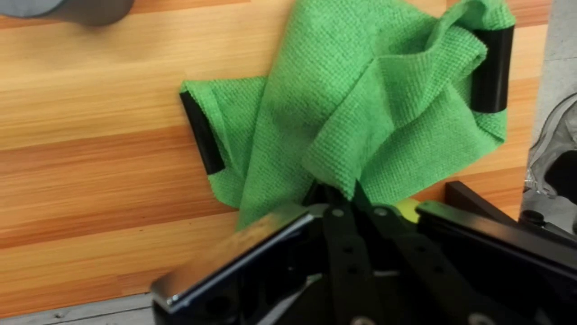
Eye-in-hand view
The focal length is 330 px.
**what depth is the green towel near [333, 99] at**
6.2 in.

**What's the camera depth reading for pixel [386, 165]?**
Close to 7.0 in.

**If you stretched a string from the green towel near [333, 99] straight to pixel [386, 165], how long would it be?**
Roughly 1.9 in.

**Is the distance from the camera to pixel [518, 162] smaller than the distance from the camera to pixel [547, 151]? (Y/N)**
Y

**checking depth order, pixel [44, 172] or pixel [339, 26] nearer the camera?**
That's pixel [339, 26].

